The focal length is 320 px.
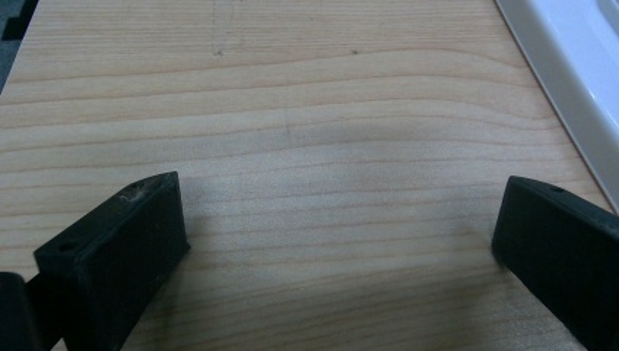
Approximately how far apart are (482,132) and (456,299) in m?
0.06

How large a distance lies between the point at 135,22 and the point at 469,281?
6.32 inches

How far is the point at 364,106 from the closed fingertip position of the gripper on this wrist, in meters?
0.04

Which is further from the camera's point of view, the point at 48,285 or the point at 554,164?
the point at 554,164

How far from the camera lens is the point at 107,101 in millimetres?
118

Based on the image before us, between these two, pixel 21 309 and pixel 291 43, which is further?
pixel 291 43

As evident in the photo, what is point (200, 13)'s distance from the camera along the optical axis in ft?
0.45

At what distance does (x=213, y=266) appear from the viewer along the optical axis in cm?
9.4

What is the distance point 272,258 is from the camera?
9.5cm

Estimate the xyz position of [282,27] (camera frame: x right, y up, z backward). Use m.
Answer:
(-0.012, 0.063, -0.134)

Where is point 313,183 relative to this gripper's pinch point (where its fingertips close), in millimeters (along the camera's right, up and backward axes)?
(-8, 5, 9)

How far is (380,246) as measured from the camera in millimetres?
96

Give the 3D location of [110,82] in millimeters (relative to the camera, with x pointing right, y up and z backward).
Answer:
(-77, 36, -121)

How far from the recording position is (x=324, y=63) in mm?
126

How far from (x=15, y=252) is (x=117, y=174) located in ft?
0.12

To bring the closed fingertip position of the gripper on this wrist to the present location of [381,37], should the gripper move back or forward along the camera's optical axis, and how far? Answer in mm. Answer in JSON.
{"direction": "forward", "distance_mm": 18}

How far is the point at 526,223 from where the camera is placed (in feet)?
0.25

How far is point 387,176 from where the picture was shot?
106mm

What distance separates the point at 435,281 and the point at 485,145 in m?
0.05

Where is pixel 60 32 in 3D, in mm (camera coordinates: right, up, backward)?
(-104, 60, -132)

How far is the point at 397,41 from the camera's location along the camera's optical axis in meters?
0.13

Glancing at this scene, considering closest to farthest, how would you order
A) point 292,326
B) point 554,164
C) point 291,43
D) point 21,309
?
point 21,309 → point 292,326 → point 554,164 → point 291,43

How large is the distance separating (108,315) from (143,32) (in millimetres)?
117

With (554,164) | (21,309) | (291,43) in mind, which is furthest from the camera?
(291,43)

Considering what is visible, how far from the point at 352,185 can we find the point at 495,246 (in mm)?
46

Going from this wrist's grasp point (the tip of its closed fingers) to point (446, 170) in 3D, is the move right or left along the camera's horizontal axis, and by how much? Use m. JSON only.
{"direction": "right", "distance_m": 0.036}
